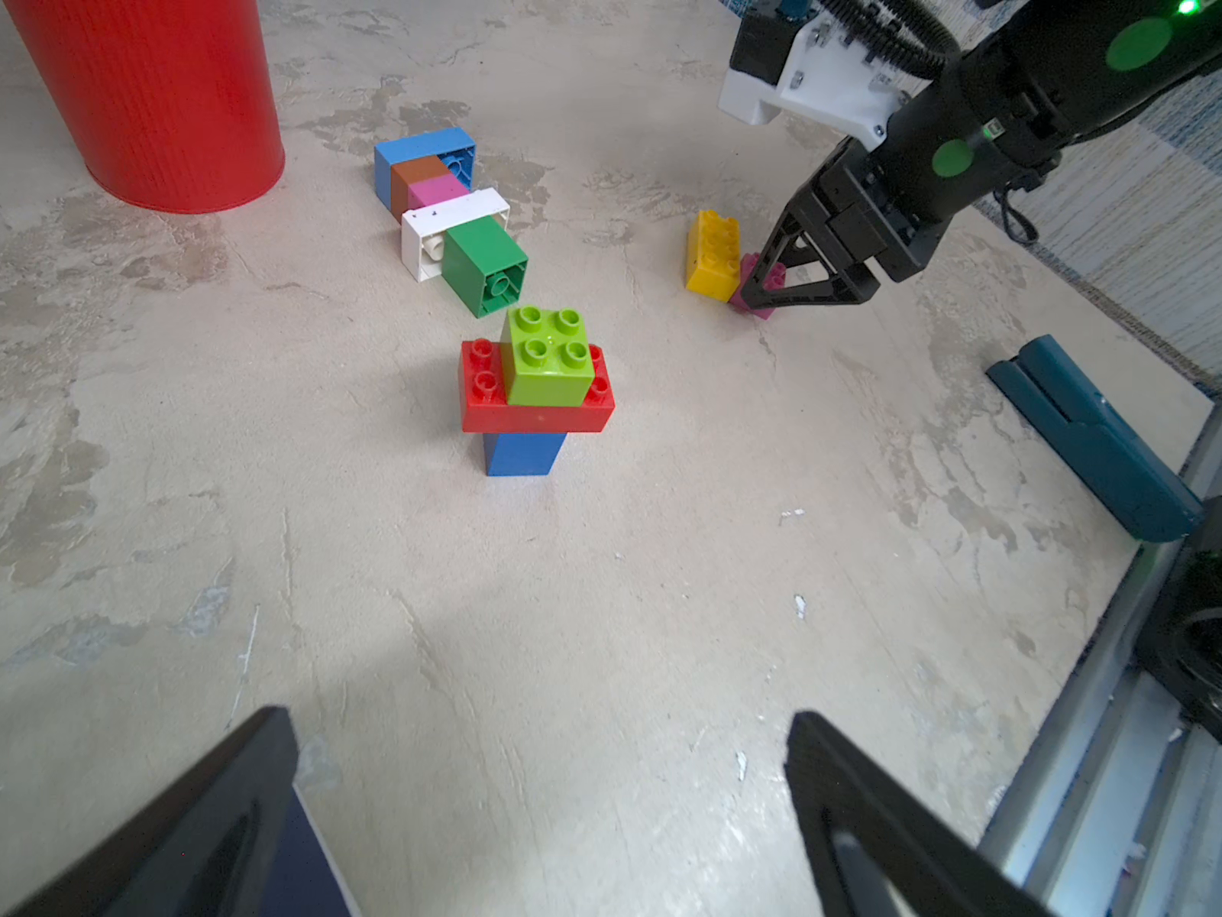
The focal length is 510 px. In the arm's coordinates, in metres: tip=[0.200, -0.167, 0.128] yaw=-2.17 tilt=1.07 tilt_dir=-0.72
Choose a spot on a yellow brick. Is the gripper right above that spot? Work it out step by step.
Yellow brick: pixel (713, 253)
Spot straight below the gripper: (484, 775)
Gap right in the image ~ 0.134 m
Gap up in the image ~ 0.286 m
Image right, in the arm's axes = (cos(yaw), sin(yaw)) = (cos(-2.17), sin(-2.17)) = (-0.564, -0.826)
Image up, in the arm's axes = (-sin(yaw), cos(yaw)) = (0.826, -0.564)
Move = gap right * image right + gap up * image up = 0.134 * (-0.564, -0.826) + 0.286 * (0.826, -0.564) = (0.161, -0.272) m
Goal = tip + move = (0.200, -0.167) + (0.161, -0.272) = (0.361, -0.439) m
Distance to move = sqrt(0.161**2 + (-0.272)**2) = 0.316 m
Lined up (within 0.02 m)? 0.316 >= 0.02, so no
